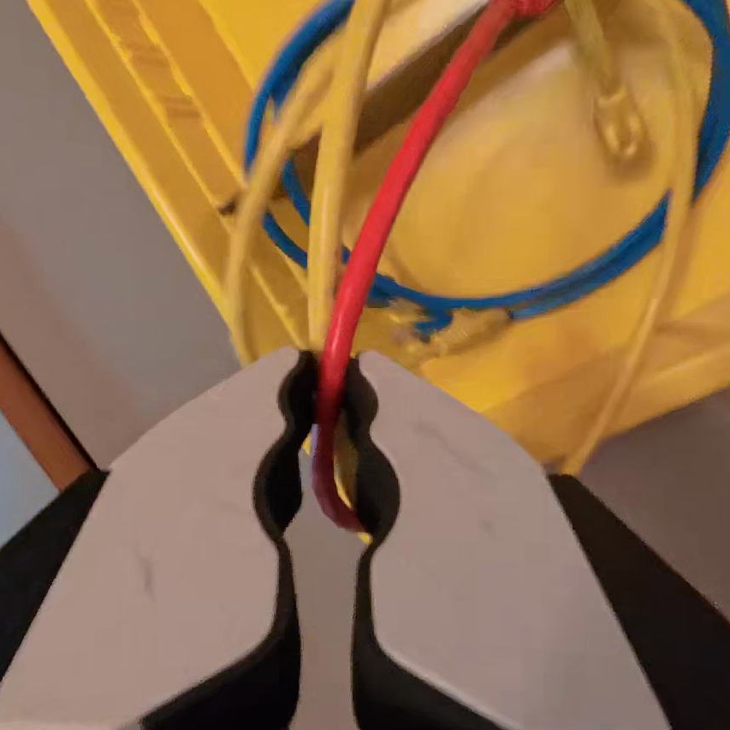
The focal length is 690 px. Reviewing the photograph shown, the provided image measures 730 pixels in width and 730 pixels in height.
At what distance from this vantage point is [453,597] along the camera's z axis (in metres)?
0.07

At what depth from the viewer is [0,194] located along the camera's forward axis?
39.3cm

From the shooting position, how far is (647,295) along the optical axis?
11.59 inches

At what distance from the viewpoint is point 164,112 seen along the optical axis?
0.26 m

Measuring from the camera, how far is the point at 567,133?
0.29 meters

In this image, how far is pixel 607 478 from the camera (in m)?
0.32

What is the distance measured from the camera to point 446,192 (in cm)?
31.1

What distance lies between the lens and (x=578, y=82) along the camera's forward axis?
0.28 m

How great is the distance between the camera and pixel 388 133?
31.1cm

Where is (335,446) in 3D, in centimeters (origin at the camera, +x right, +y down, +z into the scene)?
(-0.6, 1.7, 13.4)
